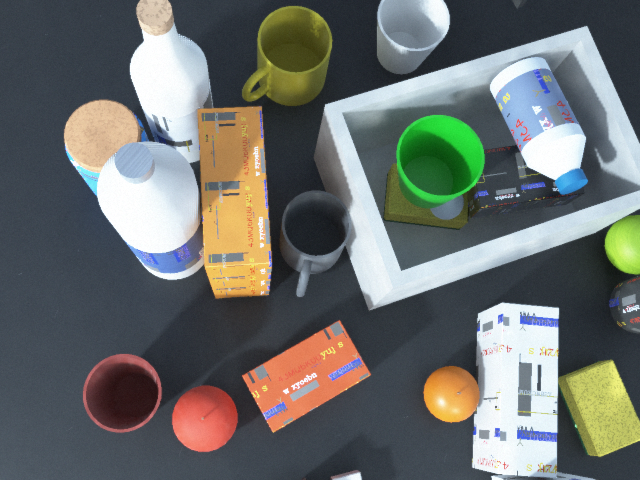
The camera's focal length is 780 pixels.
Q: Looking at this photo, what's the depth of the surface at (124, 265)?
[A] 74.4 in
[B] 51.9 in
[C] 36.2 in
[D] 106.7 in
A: C
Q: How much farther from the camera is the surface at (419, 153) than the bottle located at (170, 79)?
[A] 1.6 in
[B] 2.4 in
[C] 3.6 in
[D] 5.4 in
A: D
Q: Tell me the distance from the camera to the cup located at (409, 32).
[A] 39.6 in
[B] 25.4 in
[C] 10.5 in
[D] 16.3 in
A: A
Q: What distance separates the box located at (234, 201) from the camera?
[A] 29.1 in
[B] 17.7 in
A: A
